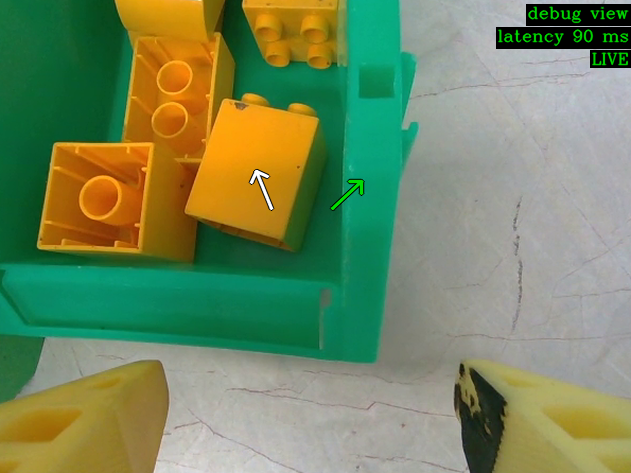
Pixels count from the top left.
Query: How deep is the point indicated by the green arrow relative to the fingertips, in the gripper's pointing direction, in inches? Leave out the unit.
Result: 0.4
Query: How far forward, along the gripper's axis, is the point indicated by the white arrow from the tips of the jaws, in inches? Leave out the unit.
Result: 2.0
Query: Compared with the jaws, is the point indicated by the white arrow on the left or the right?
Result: left
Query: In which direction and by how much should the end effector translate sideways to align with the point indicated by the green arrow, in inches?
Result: right by 0.4
